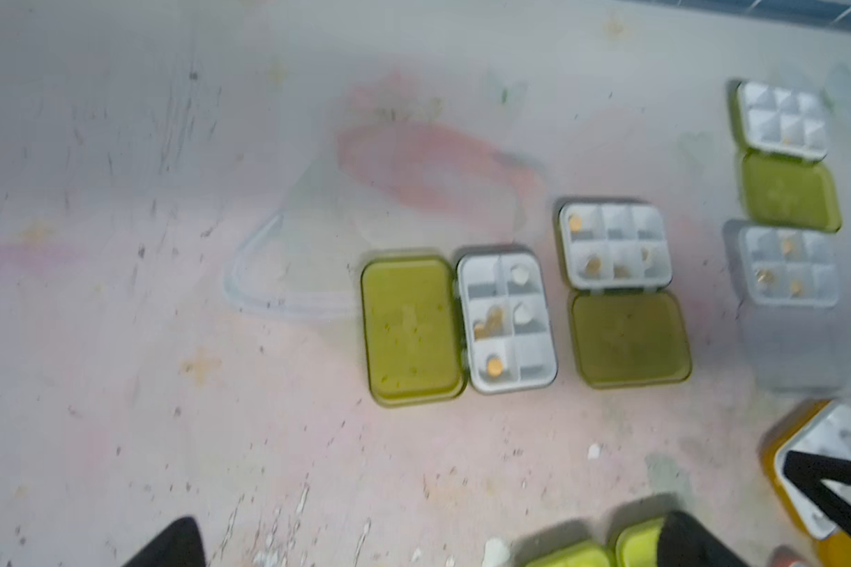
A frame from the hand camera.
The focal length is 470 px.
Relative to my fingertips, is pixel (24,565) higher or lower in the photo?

lower

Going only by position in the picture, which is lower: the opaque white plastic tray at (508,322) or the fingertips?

the fingertips

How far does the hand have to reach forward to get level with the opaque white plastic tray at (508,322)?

approximately 22.0 cm

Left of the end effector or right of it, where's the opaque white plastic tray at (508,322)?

right

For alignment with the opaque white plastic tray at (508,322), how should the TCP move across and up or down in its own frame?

5.7 cm right and 10.6 cm down

